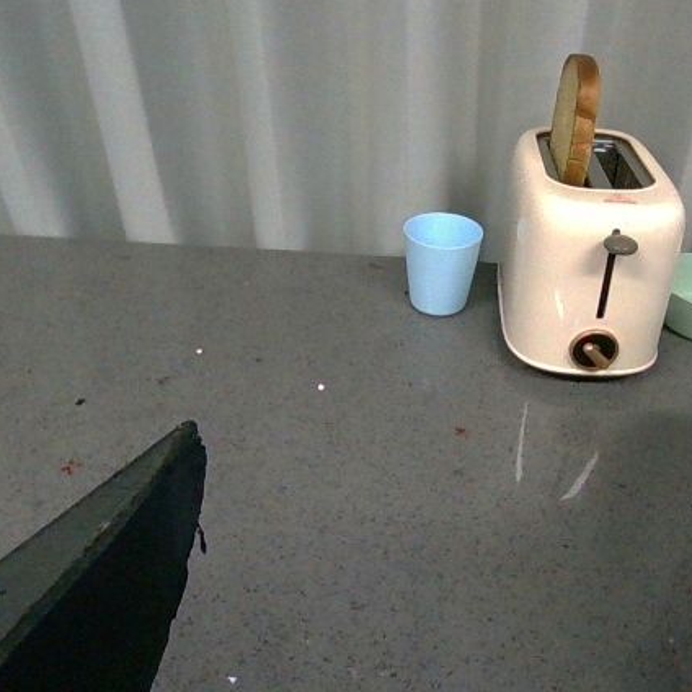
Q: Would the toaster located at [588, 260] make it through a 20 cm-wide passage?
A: Yes
